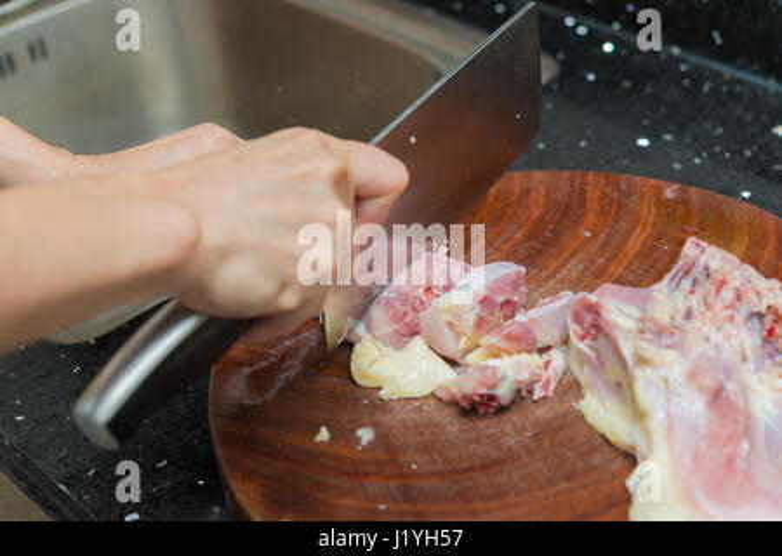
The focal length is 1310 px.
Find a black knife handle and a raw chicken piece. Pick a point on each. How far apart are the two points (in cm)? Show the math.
Black knife handle: at (152, 370), depth ≈ 50.4 cm
Raw chicken piece: at (506, 381), depth ≈ 57.7 cm
Difference in the image plane ≈ 14.3 cm
Depth difference = 57.7 - 50.4 = 7.3 cm
Distance = sqrt(difference in the image plane^2 + depth difference^2) = sqrt(14.3^2 + 7.3^2) = 16.1 cm
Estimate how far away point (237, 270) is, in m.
0.494
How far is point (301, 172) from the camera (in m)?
0.512
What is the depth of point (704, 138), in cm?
79.1
